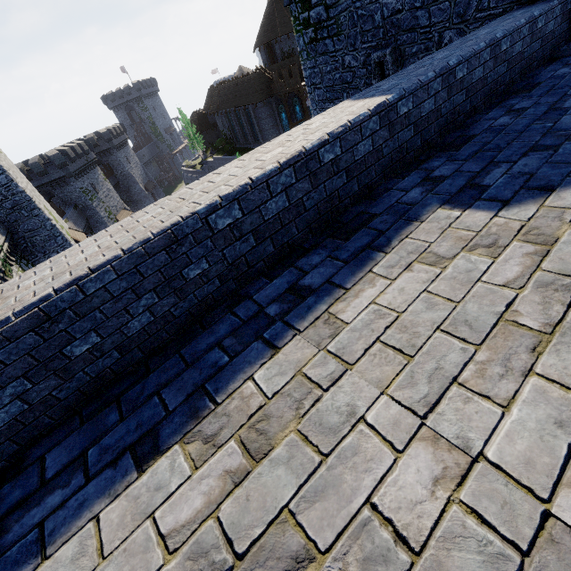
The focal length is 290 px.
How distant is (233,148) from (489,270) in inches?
2238

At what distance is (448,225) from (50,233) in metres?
27.6

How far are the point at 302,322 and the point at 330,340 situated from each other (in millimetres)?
326

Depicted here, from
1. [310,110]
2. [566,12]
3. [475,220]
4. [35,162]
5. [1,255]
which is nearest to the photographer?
[475,220]

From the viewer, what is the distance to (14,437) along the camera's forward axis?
2.31 meters

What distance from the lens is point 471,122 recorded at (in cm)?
490

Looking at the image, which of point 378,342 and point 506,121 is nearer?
point 378,342

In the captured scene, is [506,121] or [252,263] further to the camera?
[506,121]

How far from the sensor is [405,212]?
3.43 metres

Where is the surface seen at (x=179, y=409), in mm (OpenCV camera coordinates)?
(-838, 987, 2264)

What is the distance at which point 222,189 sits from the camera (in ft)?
9.29

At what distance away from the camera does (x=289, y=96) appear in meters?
42.3

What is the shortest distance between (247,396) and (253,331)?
661 millimetres

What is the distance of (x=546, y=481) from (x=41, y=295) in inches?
129

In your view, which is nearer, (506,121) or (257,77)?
(506,121)

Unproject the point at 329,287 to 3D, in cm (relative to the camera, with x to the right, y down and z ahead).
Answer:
(43, 2, 280)

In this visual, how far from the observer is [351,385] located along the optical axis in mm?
1956

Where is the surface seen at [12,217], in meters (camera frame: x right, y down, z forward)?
(-19.42, -4.86, 20.34)

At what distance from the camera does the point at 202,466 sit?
73.4 inches

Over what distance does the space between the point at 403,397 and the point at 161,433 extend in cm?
177

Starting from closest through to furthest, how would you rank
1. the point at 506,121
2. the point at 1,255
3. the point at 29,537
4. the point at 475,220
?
the point at 29,537, the point at 475,220, the point at 506,121, the point at 1,255

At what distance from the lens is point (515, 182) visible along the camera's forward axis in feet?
10.5

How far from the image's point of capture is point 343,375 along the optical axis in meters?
2.06
